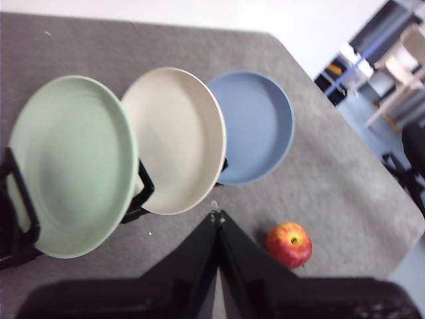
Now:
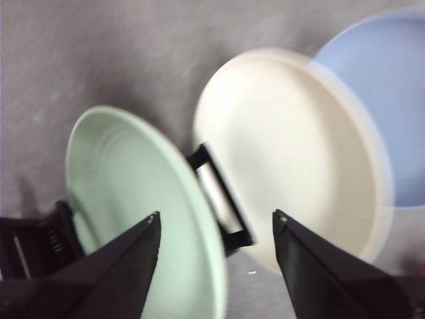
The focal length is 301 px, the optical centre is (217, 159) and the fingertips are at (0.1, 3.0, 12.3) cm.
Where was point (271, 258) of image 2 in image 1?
[170, 204]
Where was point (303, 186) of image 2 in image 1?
[184, 156]
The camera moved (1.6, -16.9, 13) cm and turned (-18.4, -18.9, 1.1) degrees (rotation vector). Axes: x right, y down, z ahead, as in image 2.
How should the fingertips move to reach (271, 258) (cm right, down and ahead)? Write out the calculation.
Same point in image 1: (170, 204)
Lens distortion: small
With the camera's turn undone = (170, 204) rotated by (18.4, 18.9, -1.1) degrees = (271, 105)
Disparity in y = 105 - 258 = -153 px
Pixels from centre = 105 - 159 = -54 px
Depth = (focal length * move down - pixels from centre * move ahead) / disparity = (301 * (-16.9) - (-54) * 13) / (-153) = (-5086.9 - (-702)) / (-153) = -4384.9 / (-153) = 28.7 cm
Right of the camera = (x - centre x) * depth / focal length = (271 - 217) * 28.7 / 301 = 5.1 cm
Down from the camera = (y - centre y) * depth / focal length = (258 - 159) * 28.7 / 301 = 9.4 cm
Offset = (right, down, depth) - fingertips = (5.1, 9.4, 28.7) - (0.1, 3.0, 12.3) = (5.0, 6.4, 16.4) cm
Between the fingers? no
